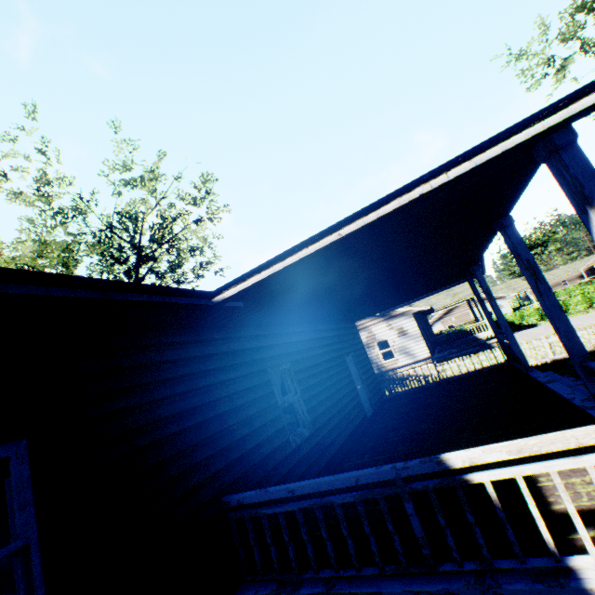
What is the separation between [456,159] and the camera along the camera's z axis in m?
2.42

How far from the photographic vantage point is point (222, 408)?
183 inches

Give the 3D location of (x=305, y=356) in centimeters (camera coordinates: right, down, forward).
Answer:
(21, 156, 788)

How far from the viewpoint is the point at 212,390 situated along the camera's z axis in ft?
15.2

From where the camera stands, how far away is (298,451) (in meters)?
5.93

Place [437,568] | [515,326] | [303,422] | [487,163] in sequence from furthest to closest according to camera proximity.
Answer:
1. [515,326]
2. [303,422]
3. [437,568]
4. [487,163]

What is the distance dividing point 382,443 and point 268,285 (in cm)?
553

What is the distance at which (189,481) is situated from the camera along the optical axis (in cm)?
371

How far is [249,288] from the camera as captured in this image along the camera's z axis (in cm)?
342

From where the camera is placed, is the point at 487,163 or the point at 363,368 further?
the point at 363,368

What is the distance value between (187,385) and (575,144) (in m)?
5.03

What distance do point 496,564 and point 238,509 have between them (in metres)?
3.06

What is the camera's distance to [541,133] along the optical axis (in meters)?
2.28

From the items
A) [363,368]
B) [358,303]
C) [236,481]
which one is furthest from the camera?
[363,368]

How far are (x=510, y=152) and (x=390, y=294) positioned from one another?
6.67 meters

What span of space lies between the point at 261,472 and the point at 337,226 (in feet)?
13.6

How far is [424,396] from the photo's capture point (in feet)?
34.6

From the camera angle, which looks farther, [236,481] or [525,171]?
[236,481]

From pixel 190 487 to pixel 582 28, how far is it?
91.0ft

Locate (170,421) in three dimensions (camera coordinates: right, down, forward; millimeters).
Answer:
(-1628, 1592, 3816)

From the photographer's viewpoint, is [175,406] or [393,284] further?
[393,284]

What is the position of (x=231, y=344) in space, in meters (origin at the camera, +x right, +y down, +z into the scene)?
(-1.22, 0.86, 5.47)

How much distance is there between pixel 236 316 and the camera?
502 cm
